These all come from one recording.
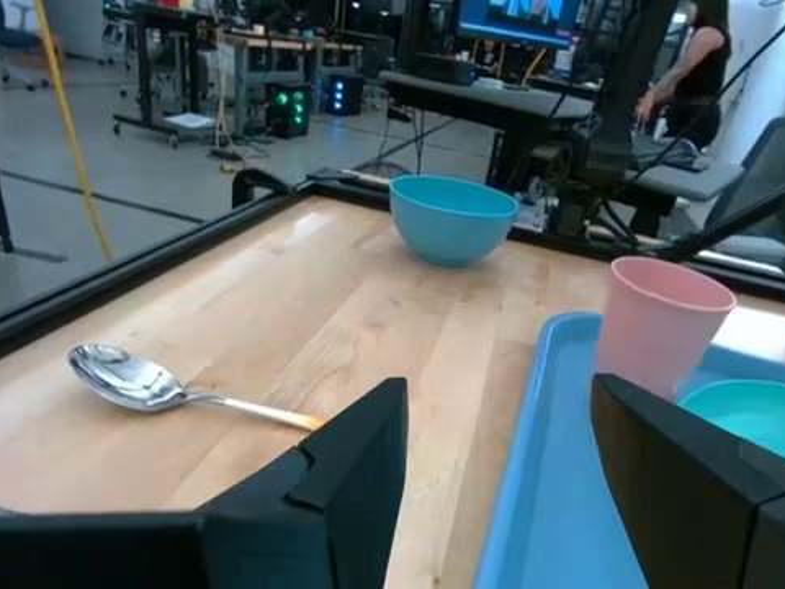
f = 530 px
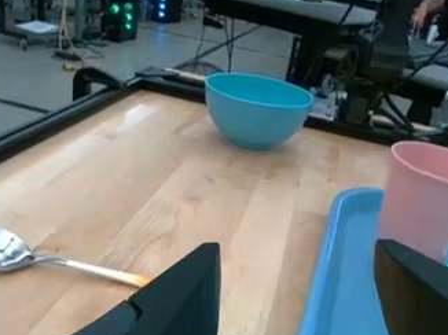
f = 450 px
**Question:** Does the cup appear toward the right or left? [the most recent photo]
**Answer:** right

